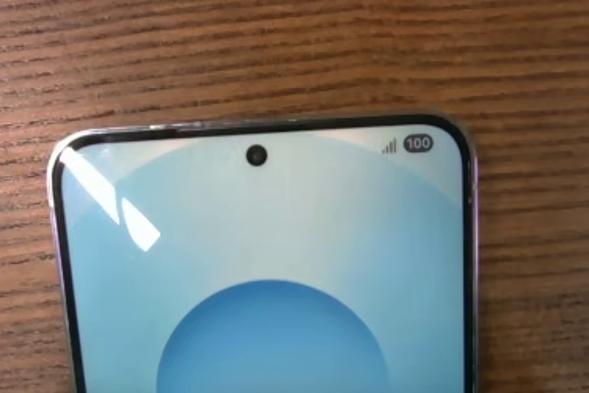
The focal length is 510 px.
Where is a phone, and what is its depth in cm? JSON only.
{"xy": [267, 241], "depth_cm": 8.7}
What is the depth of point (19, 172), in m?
0.092
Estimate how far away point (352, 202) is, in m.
0.086
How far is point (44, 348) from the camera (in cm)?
9.7
